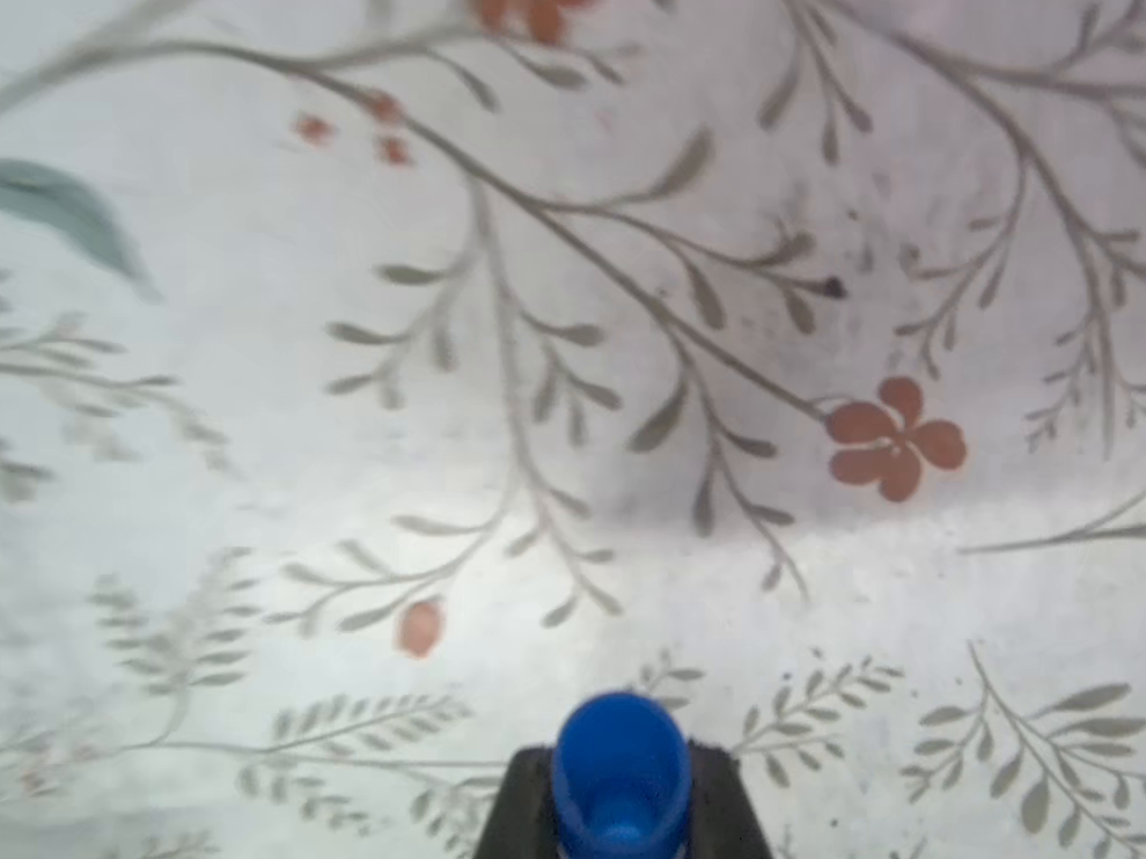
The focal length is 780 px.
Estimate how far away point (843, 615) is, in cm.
12.2
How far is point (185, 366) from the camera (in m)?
0.115
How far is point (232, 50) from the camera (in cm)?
10.0
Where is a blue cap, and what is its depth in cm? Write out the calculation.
Pixel: (619, 749)
Edge pixels: (552, 792), (690, 792)
Span in pixels = 690 - 552 = 138 px
Physical span ~ 1.4 cm
Depth = focal length * physical span / span in pixels = 780 * 1.4 / 138 = 7.9 cm
